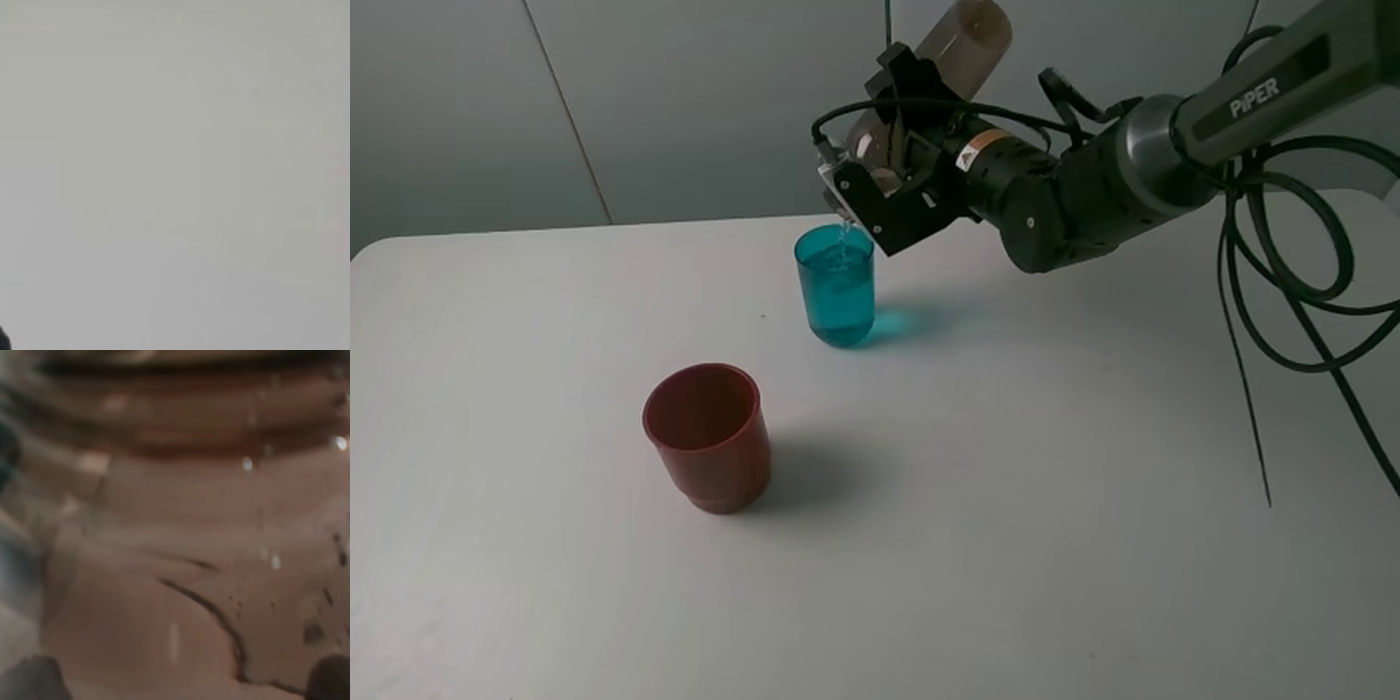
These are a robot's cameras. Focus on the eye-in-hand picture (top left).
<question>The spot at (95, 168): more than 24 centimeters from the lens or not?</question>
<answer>yes</answer>
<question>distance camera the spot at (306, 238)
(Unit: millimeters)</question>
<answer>about 405 millimeters</answer>
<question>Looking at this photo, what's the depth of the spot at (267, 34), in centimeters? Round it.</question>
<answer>about 57 centimeters</answer>
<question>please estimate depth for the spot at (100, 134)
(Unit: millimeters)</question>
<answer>about 486 millimeters</answer>
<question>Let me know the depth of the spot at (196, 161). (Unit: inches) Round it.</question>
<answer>about 18 inches</answer>
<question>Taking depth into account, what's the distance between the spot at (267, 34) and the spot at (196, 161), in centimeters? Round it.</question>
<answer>about 20 centimeters</answer>
